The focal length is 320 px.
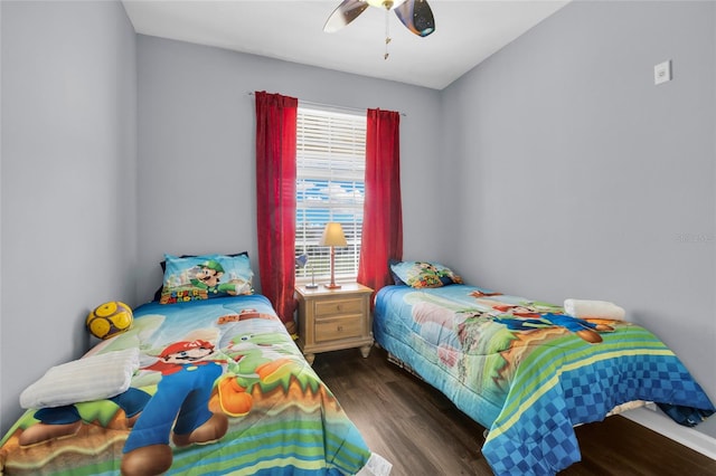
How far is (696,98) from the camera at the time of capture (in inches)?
68.0

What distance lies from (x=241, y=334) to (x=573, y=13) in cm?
311

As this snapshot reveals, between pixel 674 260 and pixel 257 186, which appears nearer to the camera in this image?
pixel 674 260

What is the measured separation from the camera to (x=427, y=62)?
3.11 m

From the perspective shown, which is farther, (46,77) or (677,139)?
(677,139)

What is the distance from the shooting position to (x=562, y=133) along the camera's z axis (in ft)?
7.94

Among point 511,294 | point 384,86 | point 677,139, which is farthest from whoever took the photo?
point 384,86

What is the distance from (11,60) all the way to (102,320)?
119 cm

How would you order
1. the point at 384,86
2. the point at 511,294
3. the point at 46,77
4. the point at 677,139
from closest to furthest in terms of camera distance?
the point at 46,77 < the point at 677,139 < the point at 511,294 < the point at 384,86

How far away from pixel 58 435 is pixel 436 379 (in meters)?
1.87

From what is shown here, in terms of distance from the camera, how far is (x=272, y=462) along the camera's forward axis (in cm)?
108

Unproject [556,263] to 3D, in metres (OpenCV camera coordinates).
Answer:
(1.53, 0.19, 2.46)

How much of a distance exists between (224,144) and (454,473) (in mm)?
2900

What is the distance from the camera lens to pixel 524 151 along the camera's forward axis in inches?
108

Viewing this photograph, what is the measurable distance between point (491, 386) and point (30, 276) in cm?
209

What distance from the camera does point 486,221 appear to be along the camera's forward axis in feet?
10.3

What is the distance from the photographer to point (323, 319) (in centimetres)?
278

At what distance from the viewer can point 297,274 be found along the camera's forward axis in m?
3.20

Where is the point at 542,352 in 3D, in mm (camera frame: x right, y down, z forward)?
(893, 556, 1553)

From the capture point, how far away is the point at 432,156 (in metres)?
3.71

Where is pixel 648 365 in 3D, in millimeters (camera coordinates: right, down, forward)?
(1564, 690, 1724)

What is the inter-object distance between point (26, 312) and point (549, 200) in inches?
122

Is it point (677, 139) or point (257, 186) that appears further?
point (257, 186)
